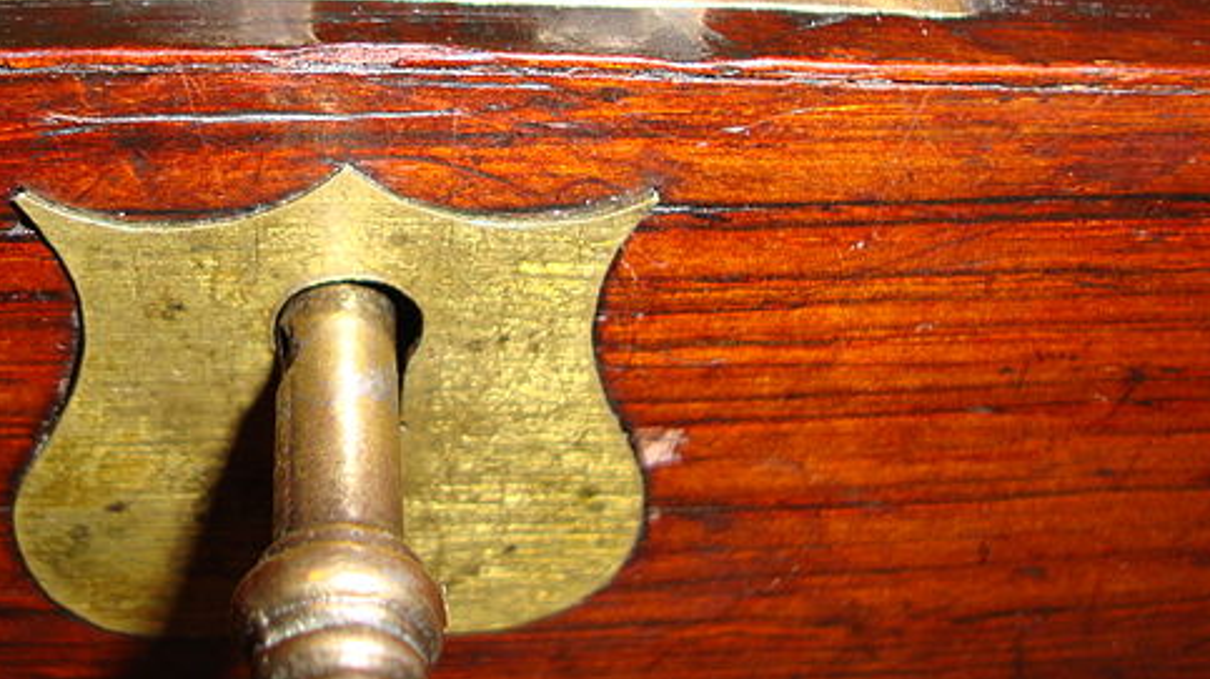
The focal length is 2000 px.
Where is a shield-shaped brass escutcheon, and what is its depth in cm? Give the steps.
Position in the image: (211, 374)
Endpoints: (56, 419), (602, 389)
Size in pixels = √((602 − 56)² + (419 − 389)²) = 547 px
True size ≈ 2.9 cm
Depth = focal length × true size / size in pixels = 2000 × 2.9 / 547 = 10.6 cm
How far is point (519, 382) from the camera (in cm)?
10.3
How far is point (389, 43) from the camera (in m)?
0.093
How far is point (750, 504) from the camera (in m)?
0.111
